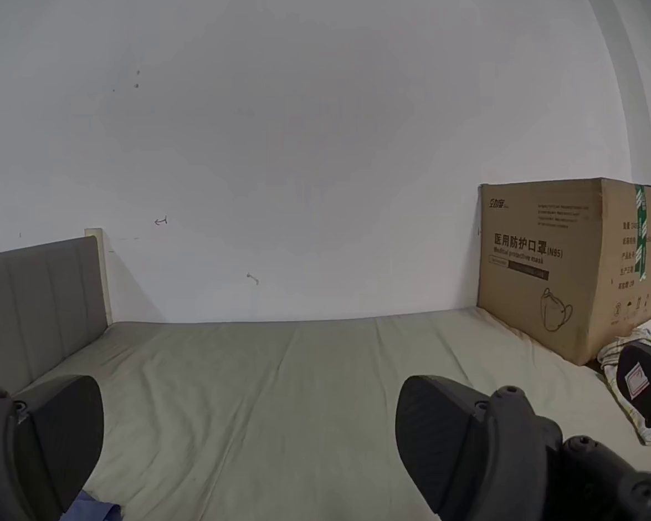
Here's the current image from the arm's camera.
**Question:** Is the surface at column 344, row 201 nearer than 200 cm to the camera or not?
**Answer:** Yep.

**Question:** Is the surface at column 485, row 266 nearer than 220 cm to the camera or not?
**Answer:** Yep.

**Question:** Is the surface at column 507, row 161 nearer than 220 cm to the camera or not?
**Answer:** Yep.

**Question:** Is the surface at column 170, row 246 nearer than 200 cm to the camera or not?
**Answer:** Yep.

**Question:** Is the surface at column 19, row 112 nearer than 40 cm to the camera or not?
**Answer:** Nope.

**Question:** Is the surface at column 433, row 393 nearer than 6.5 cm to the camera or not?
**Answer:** Nope.

